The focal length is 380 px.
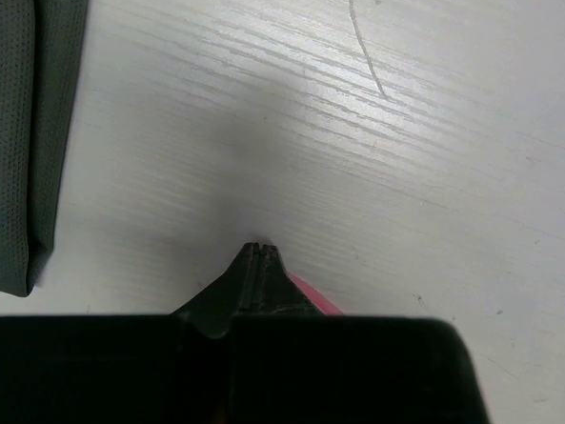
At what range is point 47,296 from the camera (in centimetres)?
15.2

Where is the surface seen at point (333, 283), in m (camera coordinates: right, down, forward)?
(0.021, 0.029, 0.155)

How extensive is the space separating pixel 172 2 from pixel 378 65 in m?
0.07

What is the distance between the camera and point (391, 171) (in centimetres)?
14.3

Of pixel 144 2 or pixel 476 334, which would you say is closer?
pixel 144 2

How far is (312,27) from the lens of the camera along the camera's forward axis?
12.7 centimetres

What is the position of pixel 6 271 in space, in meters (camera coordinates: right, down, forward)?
(-0.103, 0.022, 0.136)

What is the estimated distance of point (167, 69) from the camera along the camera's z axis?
0.13 meters

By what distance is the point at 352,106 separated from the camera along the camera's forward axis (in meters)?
0.14

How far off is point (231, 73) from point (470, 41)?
0.08m

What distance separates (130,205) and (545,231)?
0.544 ft

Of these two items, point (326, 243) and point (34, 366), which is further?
point (326, 243)

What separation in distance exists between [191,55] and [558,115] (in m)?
0.14

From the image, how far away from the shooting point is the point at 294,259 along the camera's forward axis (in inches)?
5.96

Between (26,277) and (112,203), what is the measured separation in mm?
42

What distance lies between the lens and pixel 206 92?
13.2 cm

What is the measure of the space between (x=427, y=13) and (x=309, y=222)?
3.31 inches

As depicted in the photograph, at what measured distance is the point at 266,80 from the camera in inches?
5.19

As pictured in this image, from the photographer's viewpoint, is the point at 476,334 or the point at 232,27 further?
the point at 476,334

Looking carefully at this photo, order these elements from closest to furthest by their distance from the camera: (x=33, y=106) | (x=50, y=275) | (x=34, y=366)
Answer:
(x=34, y=366)
(x=33, y=106)
(x=50, y=275)

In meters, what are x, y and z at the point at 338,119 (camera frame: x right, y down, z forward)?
(0.020, -0.034, 0.137)

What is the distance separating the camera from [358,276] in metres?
0.15

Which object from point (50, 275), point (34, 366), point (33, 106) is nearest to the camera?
point (34, 366)
